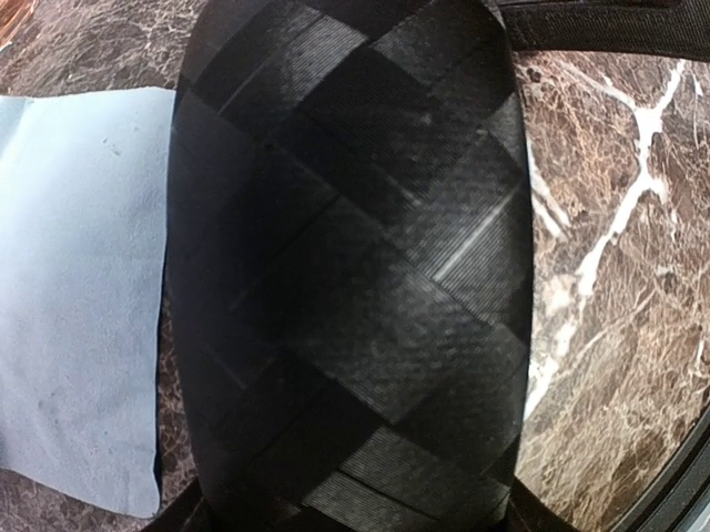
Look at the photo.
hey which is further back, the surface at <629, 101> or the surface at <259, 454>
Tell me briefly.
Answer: The surface at <629, 101>, by depth.
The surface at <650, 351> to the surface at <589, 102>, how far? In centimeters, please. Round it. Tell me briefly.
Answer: 9 cm
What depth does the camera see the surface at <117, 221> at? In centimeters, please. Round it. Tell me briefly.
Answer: That's 10 cm.
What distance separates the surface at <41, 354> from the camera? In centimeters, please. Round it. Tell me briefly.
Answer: 9 cm or so.
